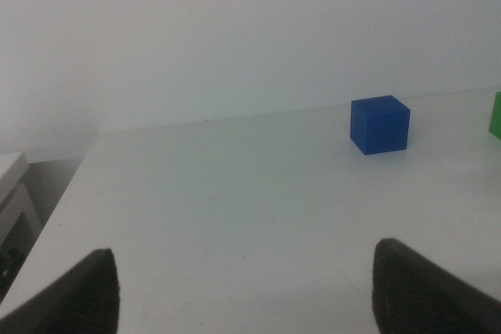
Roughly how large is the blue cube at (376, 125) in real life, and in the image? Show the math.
Real size ~ 6.8 cm
Edges: (351, 125), (408, 125)
Size in pixels = 408 - 351 = 57 px
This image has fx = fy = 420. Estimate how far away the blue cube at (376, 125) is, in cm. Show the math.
Depth = focal length * real size / size in pixels = 420 * 6.8 / 57 = 50.1 cm
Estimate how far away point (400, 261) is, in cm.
10.2
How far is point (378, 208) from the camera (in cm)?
41.5
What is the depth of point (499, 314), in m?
0.078
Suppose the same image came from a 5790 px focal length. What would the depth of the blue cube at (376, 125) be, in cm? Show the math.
Depth = focal length * real size / size in pixels = 5790 * 6.8 / 57 = 690.7 cm
